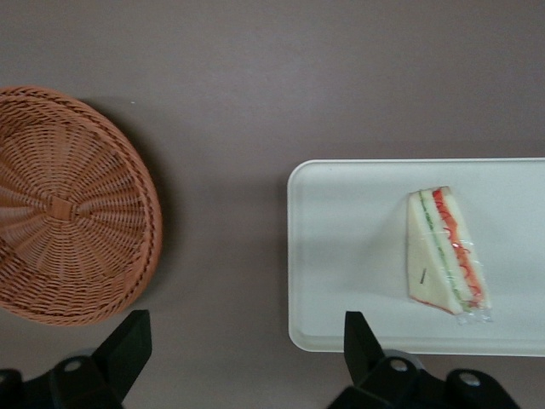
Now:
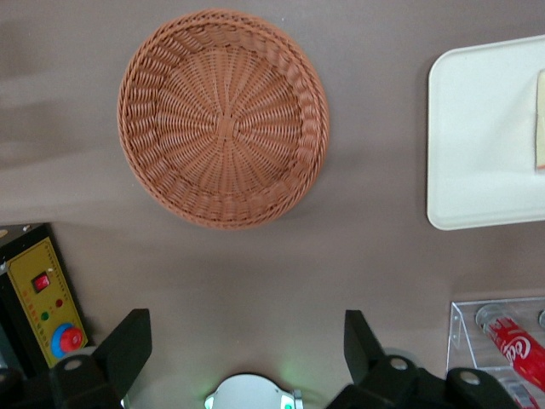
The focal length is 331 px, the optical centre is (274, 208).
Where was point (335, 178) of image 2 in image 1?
[190, 277]
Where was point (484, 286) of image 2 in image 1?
out of view
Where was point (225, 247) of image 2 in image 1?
[67, 335]
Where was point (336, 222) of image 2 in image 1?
[191, 325]
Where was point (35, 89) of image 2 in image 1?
out of view
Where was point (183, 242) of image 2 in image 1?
[19, 324]
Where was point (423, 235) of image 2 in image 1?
[288, 351]
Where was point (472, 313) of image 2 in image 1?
out of view
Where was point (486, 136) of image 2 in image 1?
[355, 254]
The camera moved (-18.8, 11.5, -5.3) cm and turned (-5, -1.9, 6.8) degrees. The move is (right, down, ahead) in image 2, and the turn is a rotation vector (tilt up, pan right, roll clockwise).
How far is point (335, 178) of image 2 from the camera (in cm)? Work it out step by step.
Match in image 1: (190, 277)
Lens distortion: small
Without the rotation = (190, 277) rotated by (5, 1.9, -6.8) degrees = (210, 256)
Disparity in x = 210 - 335 = -125 px
Pixels from centre = 210 - 274 = -64 px
Depth = (focal length * move right - pixels from centre * move ahead) / disparity = (331 * (-18.8) - (-64) * (-5.3)) / (-125) = (-6222.8 - 339.2) / (-125) = -6562 / (-125) = 52.5 cm
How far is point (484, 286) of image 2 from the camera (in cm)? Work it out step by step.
Match in image 1: out of view, so can't triangulate
Estimated depth: about 57.0 cm
